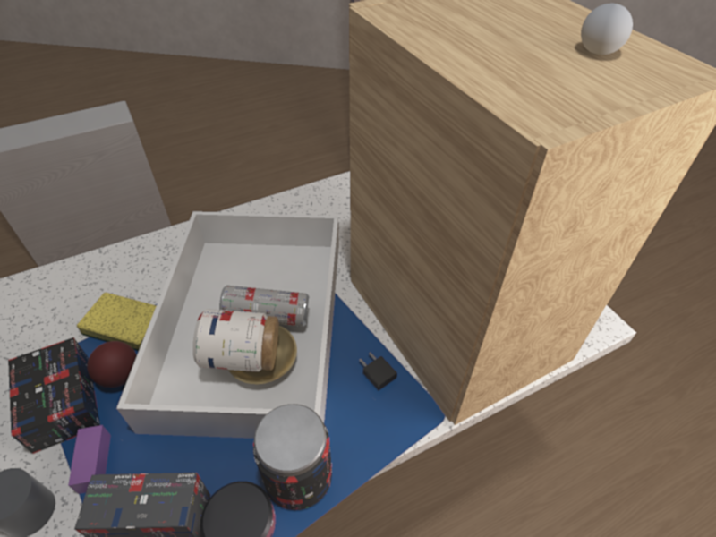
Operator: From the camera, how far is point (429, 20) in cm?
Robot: about 52.7 centimetres
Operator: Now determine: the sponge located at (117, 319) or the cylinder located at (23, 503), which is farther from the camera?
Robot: the sponge
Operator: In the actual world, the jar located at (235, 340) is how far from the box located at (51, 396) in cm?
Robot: about 25.4 centimetres
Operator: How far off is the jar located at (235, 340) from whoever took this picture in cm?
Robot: about 68.3 centimetres
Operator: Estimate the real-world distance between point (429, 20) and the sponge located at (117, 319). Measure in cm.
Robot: about 63.1 centimetres
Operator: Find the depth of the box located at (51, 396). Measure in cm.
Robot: about 67.0 centimetres
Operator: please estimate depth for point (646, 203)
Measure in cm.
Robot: about 52.1 centimetres
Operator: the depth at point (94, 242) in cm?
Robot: about 200.6 centimetres
